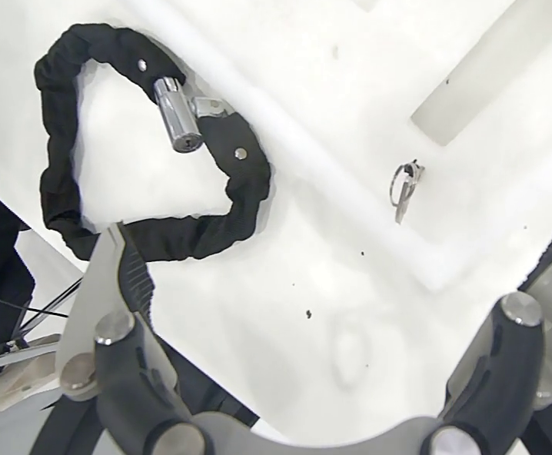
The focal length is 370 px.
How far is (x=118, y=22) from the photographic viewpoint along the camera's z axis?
0.860 feet

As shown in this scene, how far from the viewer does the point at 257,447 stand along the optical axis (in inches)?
2.56

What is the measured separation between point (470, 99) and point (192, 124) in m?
0.157

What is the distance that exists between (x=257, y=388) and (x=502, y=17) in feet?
1.063

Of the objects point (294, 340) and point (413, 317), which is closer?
point (413, 317)

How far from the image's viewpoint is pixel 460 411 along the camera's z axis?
2.58 inches

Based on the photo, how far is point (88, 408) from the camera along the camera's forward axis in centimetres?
8.8

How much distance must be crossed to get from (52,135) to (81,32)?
3.65 inches

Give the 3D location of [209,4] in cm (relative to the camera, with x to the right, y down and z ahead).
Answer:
(-3.7, -11.7, 19.1)

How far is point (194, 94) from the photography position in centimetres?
24.8

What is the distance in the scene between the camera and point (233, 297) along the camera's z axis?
0.309m

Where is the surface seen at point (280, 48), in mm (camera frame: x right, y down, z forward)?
(0, -91, 184)

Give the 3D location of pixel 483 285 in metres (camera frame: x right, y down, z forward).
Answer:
(0.127, 0.038, 0.216)

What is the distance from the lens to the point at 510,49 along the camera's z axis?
0.144 metres

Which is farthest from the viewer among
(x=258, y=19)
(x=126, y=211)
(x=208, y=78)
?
(x=126, y=211)

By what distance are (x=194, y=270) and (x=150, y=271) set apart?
0.048 metres

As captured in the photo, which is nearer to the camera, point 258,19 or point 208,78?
point 258,19

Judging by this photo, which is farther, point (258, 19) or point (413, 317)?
point (413, 317)

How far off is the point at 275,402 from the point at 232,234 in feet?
0.550

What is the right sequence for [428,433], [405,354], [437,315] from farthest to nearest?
1. [405,354]
2. [437,315]
3. [428,433]

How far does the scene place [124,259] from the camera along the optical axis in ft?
0.364

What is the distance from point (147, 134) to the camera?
0.946 ft

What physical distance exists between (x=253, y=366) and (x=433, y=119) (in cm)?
25.4
